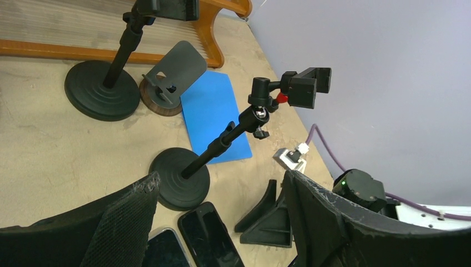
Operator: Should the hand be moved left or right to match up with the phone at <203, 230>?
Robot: Left
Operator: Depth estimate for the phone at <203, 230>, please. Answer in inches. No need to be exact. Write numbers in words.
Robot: Sixteen inches
